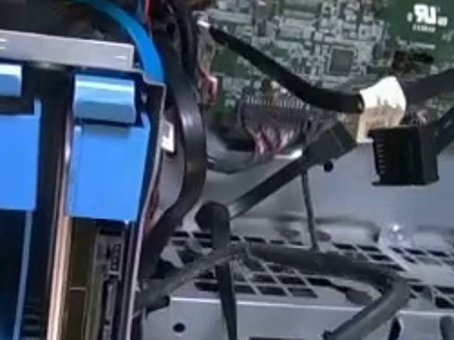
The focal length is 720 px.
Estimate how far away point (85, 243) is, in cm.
20.5
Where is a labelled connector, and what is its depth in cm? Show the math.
Location: (404, 149)
Opposite edges: (375, 158), (436, 153)
Span in pixels = √((436 − 375)² + (158 − 153)²) = 61 px
Real span ≈ 1.5 cm
Depth = focal length × real span / span in pixels = 720 × 1.5 / 61 = 17.7 cm
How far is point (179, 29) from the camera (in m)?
0.25
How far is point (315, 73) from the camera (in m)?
0.34
